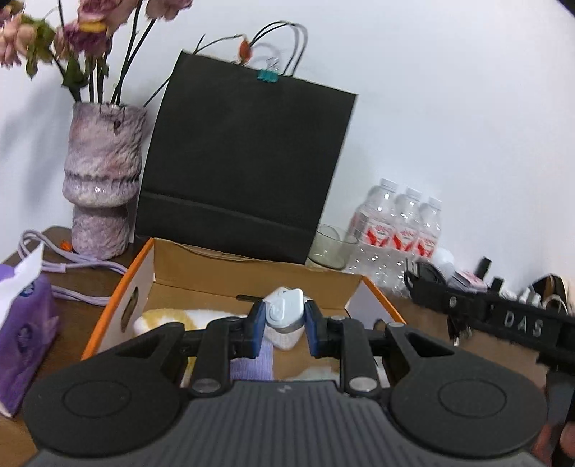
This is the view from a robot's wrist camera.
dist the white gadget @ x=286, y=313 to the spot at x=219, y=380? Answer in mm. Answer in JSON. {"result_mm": 81}
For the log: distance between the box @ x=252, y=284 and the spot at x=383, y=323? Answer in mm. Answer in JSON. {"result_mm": 195}
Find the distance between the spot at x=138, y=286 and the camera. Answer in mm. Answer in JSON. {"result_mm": 274}
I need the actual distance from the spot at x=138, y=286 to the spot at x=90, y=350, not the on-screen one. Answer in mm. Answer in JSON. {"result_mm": 137}
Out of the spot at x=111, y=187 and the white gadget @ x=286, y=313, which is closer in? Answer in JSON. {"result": "white gadget @ x=286, y=313"}
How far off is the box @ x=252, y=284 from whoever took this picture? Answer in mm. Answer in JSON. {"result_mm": 383}
